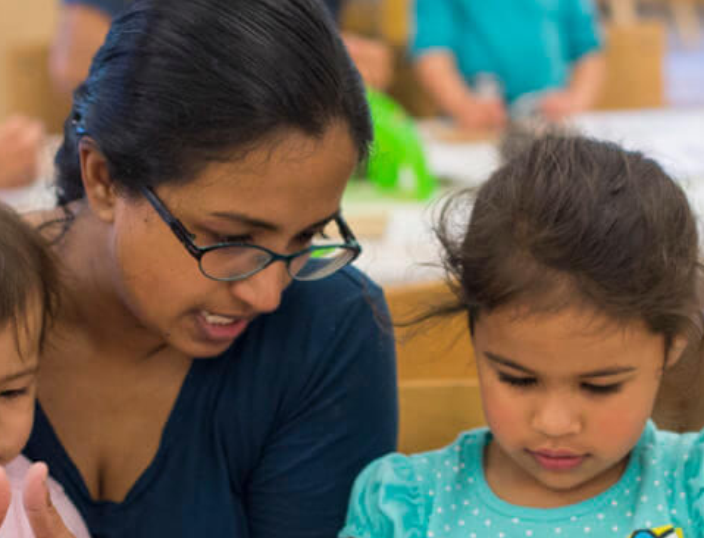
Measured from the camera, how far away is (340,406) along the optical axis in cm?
161

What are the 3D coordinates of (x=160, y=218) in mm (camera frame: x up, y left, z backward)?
(49, 185, -1479)

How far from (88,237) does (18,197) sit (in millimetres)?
1321

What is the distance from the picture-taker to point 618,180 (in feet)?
4.97

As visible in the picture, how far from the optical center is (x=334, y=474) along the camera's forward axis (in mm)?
1590

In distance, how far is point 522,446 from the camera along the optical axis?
1480 millimetres

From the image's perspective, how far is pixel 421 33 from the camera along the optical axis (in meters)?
4.14

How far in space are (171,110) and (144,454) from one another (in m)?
0.37

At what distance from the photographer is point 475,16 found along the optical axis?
4.16m

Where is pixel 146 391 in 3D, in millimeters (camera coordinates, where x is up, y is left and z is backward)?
(-130, 218, -1609)

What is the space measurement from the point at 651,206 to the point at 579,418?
0.23 m

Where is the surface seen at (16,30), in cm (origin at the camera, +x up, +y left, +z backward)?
(74, 105, -480)

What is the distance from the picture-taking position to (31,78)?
3619mm

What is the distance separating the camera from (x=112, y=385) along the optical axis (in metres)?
1.61

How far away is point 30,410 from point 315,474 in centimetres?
30

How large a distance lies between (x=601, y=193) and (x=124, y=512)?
0.58 meters

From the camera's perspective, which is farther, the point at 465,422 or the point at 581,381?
the point at 465,422

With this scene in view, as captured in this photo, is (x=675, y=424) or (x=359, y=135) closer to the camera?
(x=359, y=135)

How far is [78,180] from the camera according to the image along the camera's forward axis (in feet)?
5.32

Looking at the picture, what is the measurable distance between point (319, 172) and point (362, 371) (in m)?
0.25

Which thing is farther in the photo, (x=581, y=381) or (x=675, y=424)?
(x=675, y=424)
